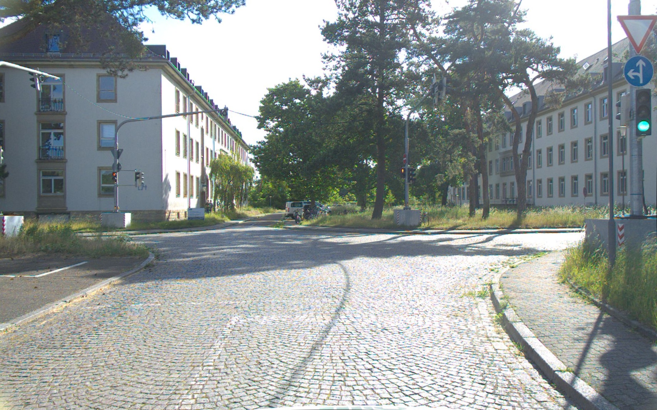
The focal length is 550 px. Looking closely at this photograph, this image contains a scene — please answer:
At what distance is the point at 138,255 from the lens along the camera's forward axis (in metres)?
15.3

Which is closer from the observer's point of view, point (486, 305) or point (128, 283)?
point (486, 305)

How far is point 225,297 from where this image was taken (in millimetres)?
9270

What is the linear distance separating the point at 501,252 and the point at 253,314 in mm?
12482

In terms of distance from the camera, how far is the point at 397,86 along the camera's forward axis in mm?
36827

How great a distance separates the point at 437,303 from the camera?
881 centimetres

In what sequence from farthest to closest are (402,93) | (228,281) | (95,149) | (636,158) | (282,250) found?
(636,158) → (95,149) → (402,93) → (282,250) → (228,281)

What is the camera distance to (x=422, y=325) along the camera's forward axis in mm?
7219

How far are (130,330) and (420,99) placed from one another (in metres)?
28.0

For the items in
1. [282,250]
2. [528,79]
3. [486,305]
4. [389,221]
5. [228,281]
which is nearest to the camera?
[486,305]

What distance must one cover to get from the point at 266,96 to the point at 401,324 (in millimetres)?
47876

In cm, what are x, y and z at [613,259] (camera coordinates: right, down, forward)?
(462, 91, 913)

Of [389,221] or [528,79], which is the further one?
[389,221]

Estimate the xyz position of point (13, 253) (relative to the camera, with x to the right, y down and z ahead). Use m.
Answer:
(-8.98, 1.39, 15.47)

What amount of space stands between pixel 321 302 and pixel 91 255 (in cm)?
908

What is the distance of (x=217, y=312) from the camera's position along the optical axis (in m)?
7.84

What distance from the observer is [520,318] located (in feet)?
23.4

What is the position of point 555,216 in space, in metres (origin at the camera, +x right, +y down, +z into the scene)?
(12.89, 0.84, 32.15)

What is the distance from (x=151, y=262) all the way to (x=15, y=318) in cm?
640

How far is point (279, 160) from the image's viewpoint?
54.8 meters

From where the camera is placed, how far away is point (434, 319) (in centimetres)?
749

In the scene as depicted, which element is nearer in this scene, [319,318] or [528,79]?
[319,318]

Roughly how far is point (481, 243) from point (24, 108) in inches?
1459
